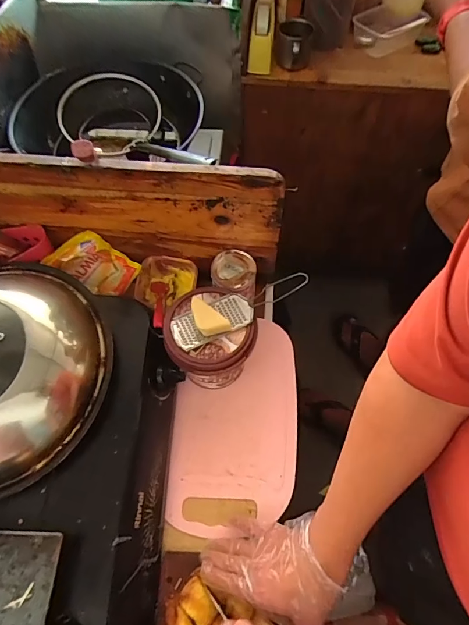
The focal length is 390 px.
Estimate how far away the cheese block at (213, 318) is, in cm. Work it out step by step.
Edges: (192, 297), (230, 331)
Real span ≈ 7.0 cm
Span in pixels = sqrt((230 - 192)^2 + (331 - 297)^2) = 51 px
Depth = focal length * real span / span in pixels = 390 * 7.0 / 51 = 53.5 cm
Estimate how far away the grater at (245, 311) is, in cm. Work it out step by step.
Edges: (173, 338), (308, 278)
Real span ≈ 21.1 cm
Span in pixels = sqrt((308 - 173)^2 + (338 - 278)^2) = 148 px
Depth = focal length * real span / span in pixels = 390 * 21.1 / 148 = 55.6 cm
